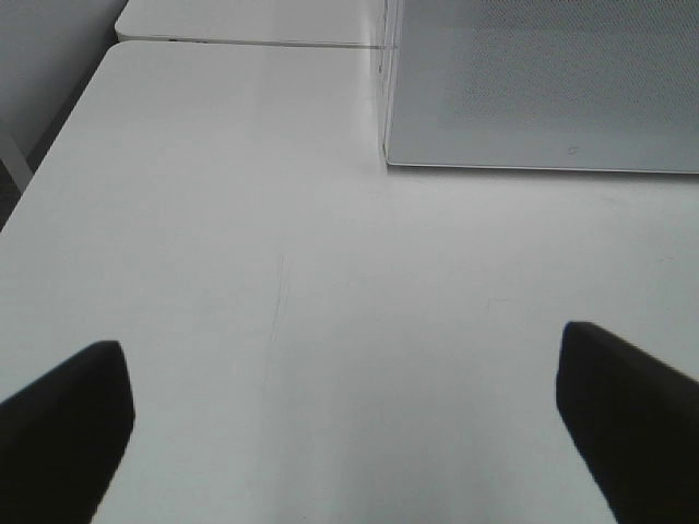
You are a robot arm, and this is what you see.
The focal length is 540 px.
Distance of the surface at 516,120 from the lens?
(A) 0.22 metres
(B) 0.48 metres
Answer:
(B)
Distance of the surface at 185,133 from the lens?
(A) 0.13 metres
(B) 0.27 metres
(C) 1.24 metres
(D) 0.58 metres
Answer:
(D)
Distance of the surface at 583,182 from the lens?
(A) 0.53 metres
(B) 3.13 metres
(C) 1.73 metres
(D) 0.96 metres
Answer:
(A)
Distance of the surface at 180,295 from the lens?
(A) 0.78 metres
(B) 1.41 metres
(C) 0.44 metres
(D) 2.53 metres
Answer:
(C)
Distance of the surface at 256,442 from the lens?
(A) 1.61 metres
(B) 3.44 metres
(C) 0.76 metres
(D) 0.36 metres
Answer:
(D)
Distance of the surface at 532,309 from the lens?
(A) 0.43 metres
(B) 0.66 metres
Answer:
(A)
